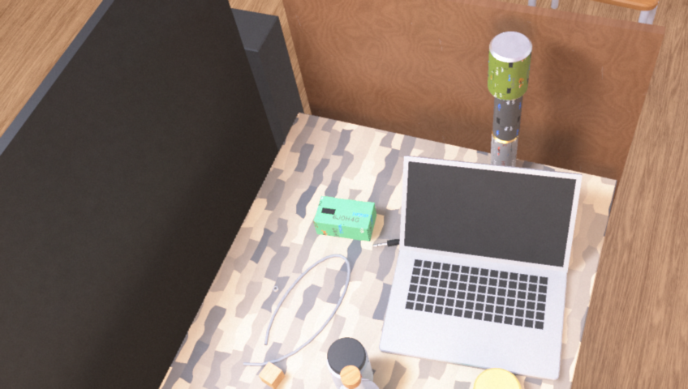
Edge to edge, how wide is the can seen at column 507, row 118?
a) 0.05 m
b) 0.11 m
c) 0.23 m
a) 0.05 m
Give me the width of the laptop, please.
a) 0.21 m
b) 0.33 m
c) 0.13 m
b) 0.33 m
